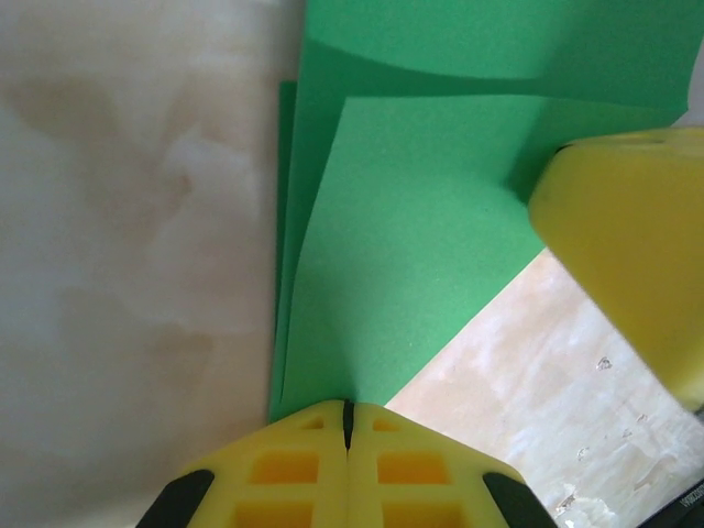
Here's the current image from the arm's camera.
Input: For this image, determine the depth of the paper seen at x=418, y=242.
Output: The depth is 80 millimetres.
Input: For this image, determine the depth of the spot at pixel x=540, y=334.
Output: The depth is 122 millimetres.
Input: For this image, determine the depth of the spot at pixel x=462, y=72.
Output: The depth is 68 millimetres.
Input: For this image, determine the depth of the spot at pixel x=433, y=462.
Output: The depth is 71 millimetres.
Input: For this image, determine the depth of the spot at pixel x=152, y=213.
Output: The depth is 58 millimetres.
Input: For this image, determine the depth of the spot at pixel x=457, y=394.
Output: The depth is 114 millimetres.
